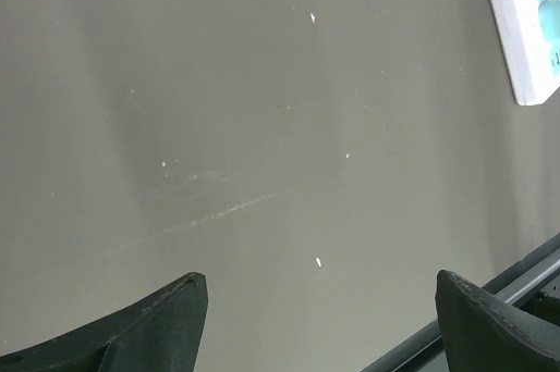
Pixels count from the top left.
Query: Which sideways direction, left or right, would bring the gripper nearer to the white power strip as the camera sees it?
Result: right
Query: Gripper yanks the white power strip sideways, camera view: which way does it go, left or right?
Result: left
